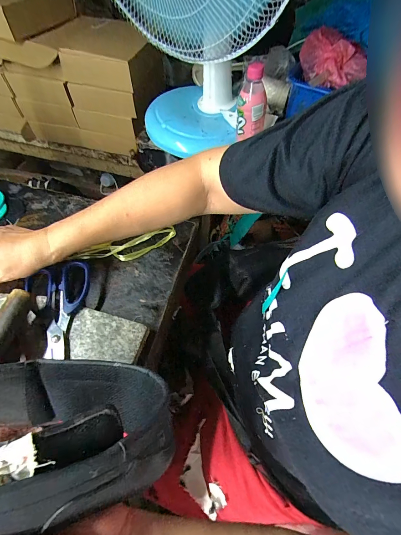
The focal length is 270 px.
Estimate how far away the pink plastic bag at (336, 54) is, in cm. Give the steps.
Edges: (299, 57), (366, 57)
Actual size ≈ 14.3 cm
Size in the image = 366 − 299 = 67 px
Depth = focal length × actual size / size in the image = 270 × 14.3 / 67 = 57.6 cm
